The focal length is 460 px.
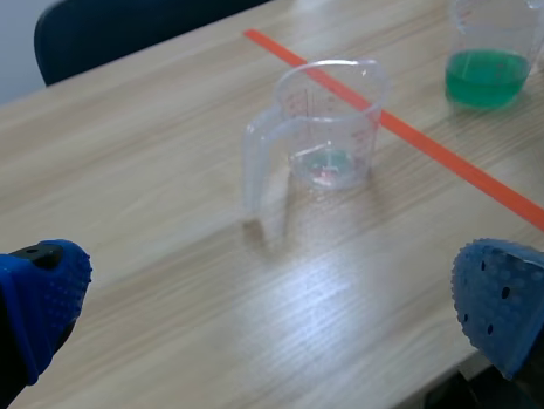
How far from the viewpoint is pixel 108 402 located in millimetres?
295

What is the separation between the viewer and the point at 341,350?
0.310 m

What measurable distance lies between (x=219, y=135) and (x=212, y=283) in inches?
7.84

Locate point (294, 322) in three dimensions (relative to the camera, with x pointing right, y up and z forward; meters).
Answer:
(0.016, -0.086, 0.329)

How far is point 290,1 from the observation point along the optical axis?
74.3cm

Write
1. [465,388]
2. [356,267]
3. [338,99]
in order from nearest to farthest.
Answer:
[356,267] < [338,99] < [465,388]

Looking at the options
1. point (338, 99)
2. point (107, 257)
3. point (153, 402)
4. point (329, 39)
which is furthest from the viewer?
point (329, 39)

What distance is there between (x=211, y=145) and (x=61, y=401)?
0.949ft

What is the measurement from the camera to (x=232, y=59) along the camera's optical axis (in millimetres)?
628

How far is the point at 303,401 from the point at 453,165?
0.850ft

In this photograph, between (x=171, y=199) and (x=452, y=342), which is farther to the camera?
(x=171, y=199)

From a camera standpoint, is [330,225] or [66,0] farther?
[66,0]

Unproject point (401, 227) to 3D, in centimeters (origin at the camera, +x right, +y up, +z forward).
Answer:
(10.6, -2.0, 38.5)

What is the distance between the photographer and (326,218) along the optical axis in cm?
40.0

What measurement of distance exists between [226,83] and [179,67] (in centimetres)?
8.8

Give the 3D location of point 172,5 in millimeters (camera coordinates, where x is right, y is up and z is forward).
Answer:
(-154, 306, 724)

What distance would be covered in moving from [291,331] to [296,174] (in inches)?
6.03

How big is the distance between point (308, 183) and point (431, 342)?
0.175 metres

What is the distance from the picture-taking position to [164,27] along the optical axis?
28.41 inches

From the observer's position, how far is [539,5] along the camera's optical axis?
476mm

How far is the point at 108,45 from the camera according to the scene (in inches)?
26.88

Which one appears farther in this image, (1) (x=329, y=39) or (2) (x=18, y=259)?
(1) (x=329, y=39)

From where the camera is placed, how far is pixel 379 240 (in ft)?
1.238
